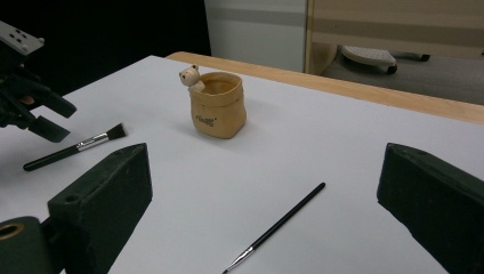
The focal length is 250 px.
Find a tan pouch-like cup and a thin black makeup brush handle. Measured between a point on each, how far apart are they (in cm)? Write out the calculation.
Tan pouch-like cup: pixel (219, 114), depth ≈ 34.5 cm
Thin black makeup brush handle: pixel (71, 151), depth ≈ 37.6 cm
Difference across the image ≈ 23.6 cm
Depth difference = 37.6 − 34.5 = 3.1 cm
Total distance = √(difference across the image² + depth difference²) = √(23.6² + 3.1²) = 23.8 cm
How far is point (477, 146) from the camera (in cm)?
31.3
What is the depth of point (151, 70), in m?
0.617
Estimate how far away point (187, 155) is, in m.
0.353
